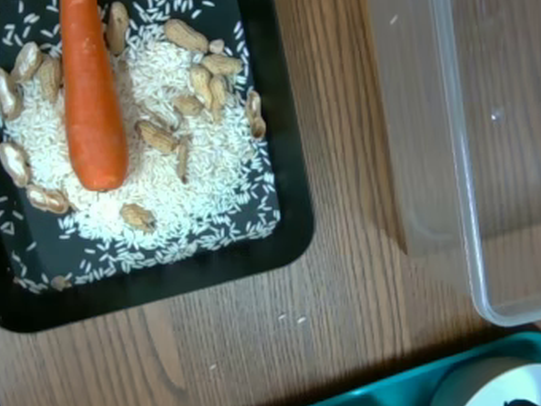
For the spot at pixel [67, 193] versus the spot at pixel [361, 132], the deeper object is the spot at pixel [361, 132].
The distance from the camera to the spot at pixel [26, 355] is 306 mm.
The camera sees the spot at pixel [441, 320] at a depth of 371 mm.
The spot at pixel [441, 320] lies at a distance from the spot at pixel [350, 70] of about 186 mm.
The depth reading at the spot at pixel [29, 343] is 305 mm.
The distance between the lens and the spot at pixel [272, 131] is 316 mm.
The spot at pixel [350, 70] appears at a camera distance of 332 mm.
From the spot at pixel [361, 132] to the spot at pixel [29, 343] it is 246 mm.
